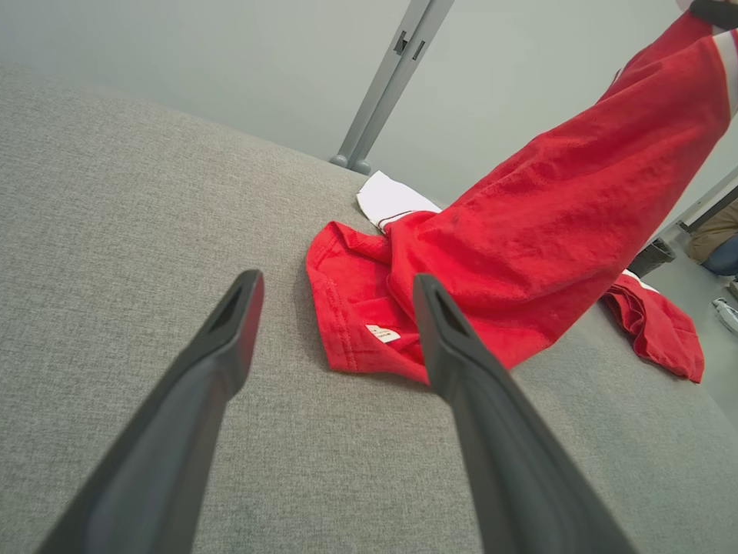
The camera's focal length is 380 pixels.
Find the distance between point (x=23, y=94) and the camera.
0.270 m

Point (x=312, y=410) is how far from point (x=506, y=153)?
0.810 m

Based on this photo, what's the distance between point (x=304, y=428) and point (x=457, y=247)?
0.182 m

Please report the distance between the lens and point (x=574, y=403).
0.345 m

